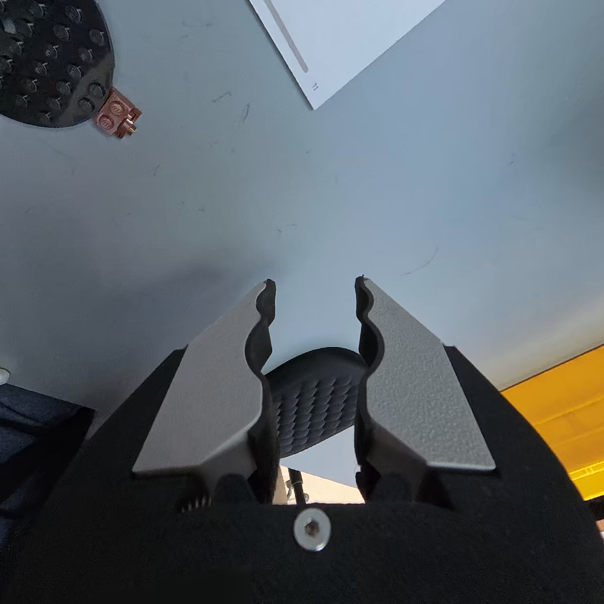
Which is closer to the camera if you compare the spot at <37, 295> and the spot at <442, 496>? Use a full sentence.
Of the two, the spot at <37, 295> and the spot at <442, 496>, the one nearest the camera is the spot at <442, 496>.

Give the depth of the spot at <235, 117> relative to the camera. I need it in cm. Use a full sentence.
The estimated depth of the spot at <235, 117> from the camera is 15.1 centimeters.

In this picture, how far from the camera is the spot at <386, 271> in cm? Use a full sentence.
The camera sees the spot at <386, 271> at a depth of 22.6 centimeters.

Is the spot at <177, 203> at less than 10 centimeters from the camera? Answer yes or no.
No.

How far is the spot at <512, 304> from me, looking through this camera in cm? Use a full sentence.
The scene depth at the spot at <512, 304> is 27.1 centimeters.

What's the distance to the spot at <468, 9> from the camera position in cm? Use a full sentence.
The estimated depth of the spot at <468, 9> from the camera is 13.5 centimeters.

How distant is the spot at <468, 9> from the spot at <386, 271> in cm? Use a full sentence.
The vector from the spot at <386, 271> to the spot at <468, 9> has a length of 13.8 centimeters.

